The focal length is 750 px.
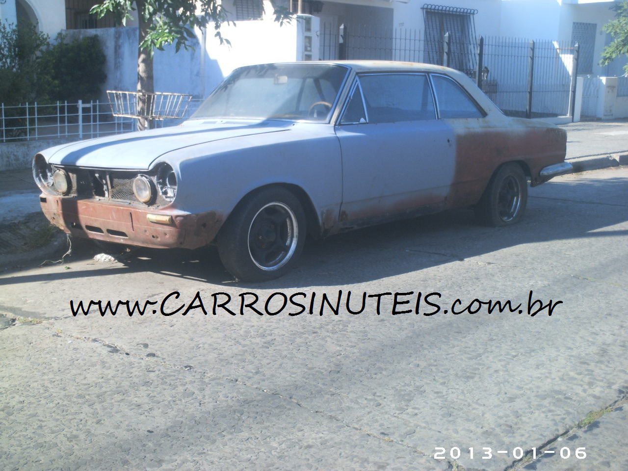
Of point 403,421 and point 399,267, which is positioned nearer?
point 403,421

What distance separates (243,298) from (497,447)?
2.46m

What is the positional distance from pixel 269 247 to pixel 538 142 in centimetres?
352

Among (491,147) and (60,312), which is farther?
(491,147)

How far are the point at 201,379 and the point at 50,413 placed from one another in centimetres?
76

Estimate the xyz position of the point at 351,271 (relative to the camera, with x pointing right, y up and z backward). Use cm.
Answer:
(30, -28, -597)

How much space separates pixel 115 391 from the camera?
3.77 m

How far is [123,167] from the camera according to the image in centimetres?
524

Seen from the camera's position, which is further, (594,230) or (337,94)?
(594,230)

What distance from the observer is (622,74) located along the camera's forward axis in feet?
76.6

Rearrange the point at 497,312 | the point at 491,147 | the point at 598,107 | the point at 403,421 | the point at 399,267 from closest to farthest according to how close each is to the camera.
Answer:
the point at 403,421 < the point at 497,312 < the point at 399,267 < the point at 491,147 < the point at 598,107

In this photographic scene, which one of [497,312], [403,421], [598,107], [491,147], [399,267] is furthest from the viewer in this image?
[598,107]

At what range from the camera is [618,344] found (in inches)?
174

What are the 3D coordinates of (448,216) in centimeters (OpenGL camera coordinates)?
(149, 21, -830)

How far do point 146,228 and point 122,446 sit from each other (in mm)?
2161

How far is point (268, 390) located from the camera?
3.78 metres

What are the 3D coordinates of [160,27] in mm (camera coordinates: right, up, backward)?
(-1474, 1996, -7199)

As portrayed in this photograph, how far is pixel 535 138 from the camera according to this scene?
25.2 feet

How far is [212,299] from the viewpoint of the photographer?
5246mm

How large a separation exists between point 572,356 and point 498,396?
2.51 ft

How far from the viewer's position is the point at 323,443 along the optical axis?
128 inches

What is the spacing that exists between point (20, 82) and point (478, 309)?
333 inches

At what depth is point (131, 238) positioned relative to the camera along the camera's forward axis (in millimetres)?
5309
